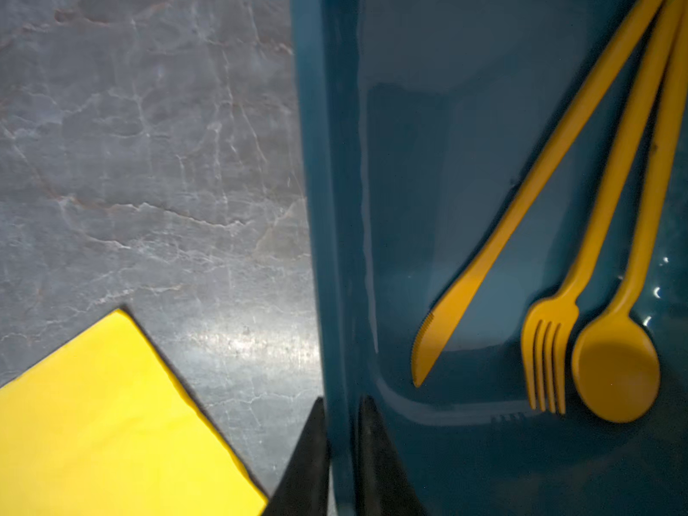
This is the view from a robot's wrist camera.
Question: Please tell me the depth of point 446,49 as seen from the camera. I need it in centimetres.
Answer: 11.7

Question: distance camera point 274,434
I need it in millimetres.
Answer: 182

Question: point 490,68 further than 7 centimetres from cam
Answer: yes

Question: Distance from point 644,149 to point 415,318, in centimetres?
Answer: 11.9

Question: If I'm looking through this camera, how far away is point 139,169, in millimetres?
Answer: 144

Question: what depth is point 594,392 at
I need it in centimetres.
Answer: 14.4

